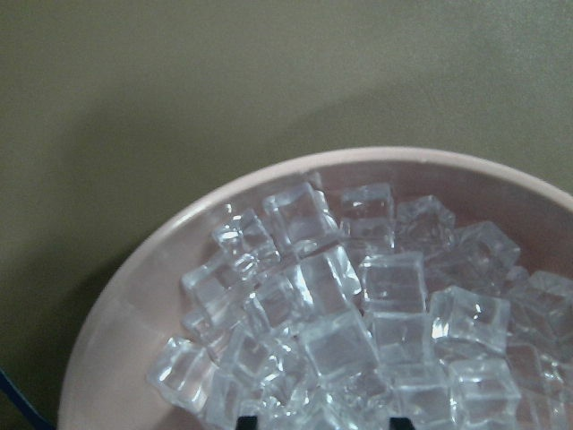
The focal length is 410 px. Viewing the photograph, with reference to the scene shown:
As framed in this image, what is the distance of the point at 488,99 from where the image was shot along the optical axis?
20.0 centimetres

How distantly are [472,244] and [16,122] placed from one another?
8.82 inches

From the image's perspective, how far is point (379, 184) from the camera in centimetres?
16.2

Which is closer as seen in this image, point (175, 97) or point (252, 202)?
point (252, 202)

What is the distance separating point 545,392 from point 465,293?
57 mm

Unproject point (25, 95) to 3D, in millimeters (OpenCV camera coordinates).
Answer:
(-132, -59, 207)

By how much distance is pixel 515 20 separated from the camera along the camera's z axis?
19.3 cm

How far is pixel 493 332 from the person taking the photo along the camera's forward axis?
0.161 metres

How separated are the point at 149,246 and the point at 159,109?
111 mm

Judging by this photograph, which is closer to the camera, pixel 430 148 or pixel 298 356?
pixel 298 356

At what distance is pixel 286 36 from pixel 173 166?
0.085 m

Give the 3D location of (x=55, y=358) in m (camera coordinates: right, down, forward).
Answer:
(-0.132, 0.082, 0.234)

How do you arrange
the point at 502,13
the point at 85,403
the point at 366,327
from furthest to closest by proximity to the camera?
1. the point at 502,13
2. the point at 366,327
3. the point at 85,403

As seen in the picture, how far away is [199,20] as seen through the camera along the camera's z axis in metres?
0.198

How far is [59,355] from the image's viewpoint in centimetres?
23.3

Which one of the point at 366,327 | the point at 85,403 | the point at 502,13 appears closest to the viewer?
the point at 85,403

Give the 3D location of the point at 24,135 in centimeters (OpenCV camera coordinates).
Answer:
(-13.4, -4.0, 21.1)

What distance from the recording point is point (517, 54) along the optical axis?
0.196 meters

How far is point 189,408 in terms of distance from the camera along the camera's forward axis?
0.186 m

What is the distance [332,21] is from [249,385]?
16.9cm

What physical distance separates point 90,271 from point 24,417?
4.07 inches

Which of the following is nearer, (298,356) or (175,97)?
(298,356)

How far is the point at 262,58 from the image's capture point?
20.0 centimetres
